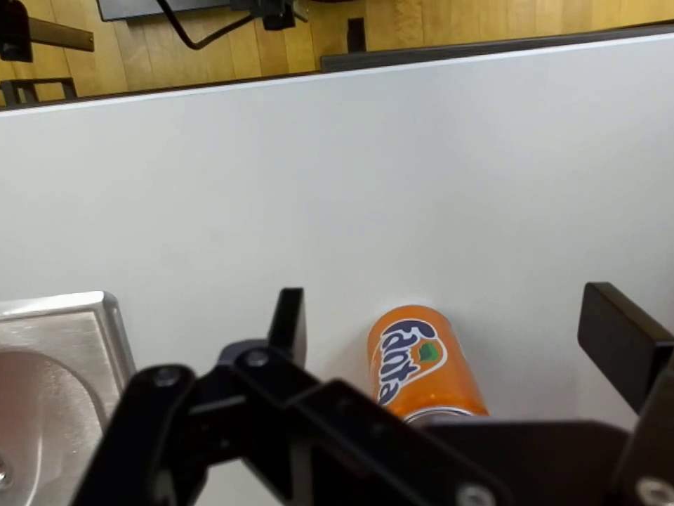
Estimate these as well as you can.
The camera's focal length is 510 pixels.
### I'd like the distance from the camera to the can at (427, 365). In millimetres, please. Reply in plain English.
From the lens, the can at (427, 365) is about 260 mm away.

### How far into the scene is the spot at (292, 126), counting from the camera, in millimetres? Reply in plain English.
The estimated depth of the spot at (292, 126) from the camera is 286 mm.

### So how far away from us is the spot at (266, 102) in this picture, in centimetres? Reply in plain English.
The spot at (266, 102) lies at roughly 28.2 cm from the camera.

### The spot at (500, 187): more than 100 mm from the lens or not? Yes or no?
yes

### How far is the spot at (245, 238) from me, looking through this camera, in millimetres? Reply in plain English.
From where the picture was taken, the spot at (245, 238) is about 310 mm away.

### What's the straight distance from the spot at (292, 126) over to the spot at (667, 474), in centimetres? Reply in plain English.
The estimated distance from the spot at (667, 474) to the spot at (292, 126) is 24.9 cm.

